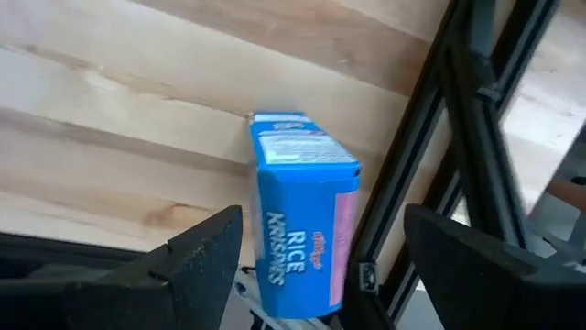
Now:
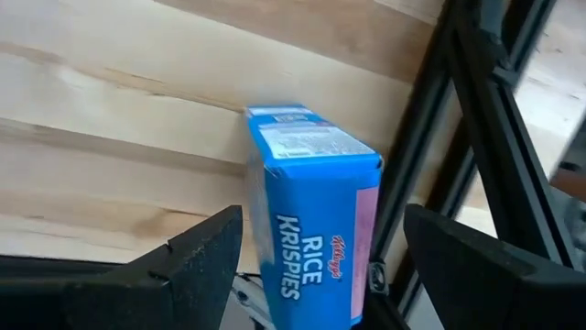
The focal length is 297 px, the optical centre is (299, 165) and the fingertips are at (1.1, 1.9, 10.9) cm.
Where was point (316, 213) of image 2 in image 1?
[300, 211]
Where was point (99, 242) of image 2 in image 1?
[114, 230]
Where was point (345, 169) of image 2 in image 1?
[326, 175]
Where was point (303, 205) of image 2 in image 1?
[289, 204]
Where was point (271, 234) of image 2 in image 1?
[262, 228]
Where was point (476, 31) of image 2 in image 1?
[466, 52]
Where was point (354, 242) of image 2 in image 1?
[333, 238]
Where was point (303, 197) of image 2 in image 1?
[289, 197]
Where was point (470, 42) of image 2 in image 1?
[460, 61]
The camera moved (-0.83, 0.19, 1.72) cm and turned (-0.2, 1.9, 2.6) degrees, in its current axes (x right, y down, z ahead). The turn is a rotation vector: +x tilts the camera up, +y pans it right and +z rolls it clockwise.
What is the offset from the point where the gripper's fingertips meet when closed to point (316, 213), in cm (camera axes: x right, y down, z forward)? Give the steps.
Same point in image 1: (300, 211)
Lens distortion: small
Corrected for the turn = (300, 211) rotated by (0.2, -1.9, -2.6) degrees = (292, 210)
Disparity in x = 292 − 316 = -24 px
Pixels from centre = 292 − 299 = -7 px
Depth = (focal length × move right − pixels from centre × move ahead) ÷ disparity = (297 × (-0.83) − (-7) × 1.72) ÷ (-24) = (-246.51 − (-12.04)) ÷ (-24) = -234.47 ÷ (-24) = 9.8 cm
Right of the camera = (x − centre x) × depth ÷ focal length = (316 − 299) × 9.8 ÷ 297 = 0.6 cm
Down from the camera = (y − centre y) × depth ÷ focal length = (213 − 165) × 9.8 ÷ 297 = 1.6 cm
Offset = (right, down, depth) − fingertips = (0.6, 1.6, 9.8) − (1.1, 1.9, 10.9) = (-0.5, -0.3, -1.1) cm
Between the fingers? yes
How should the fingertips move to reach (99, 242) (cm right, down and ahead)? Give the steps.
Same point in image 1: (114, 230)
Lens distortion: small
Corrected for the turn = (114, 230) rotated by (0.2, -1.9, -2.6) degrees = (103, 239)
Disparity in x = 103 − 99 = 4 px, too small to triangulate
Depth by eye ≈ 21.1 cm
Right of the camera ≈ -14.4 cm
Down from the camera ≈ 5.6 cm
Offset = (right, down, depth) − fingertips = (-14.4, 5.6, 21.1) − (1.1, 1.9, 10.9) = (-15.5, 3.7, 10.2) cm
Between the fingers? no
